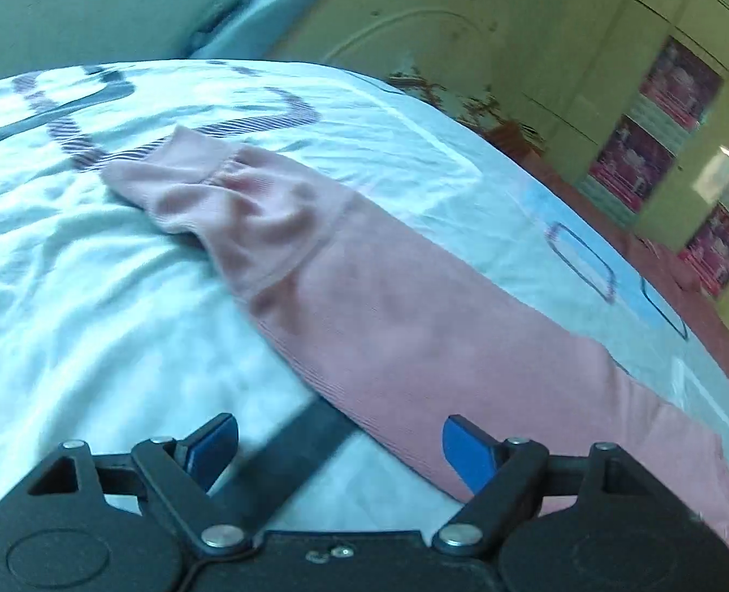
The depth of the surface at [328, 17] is 0.732 m.
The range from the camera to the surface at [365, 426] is 0.177 m.
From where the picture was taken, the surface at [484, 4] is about 1.103 m away.
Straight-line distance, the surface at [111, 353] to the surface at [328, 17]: 0.864 m.
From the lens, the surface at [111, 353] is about 0.149 m away.
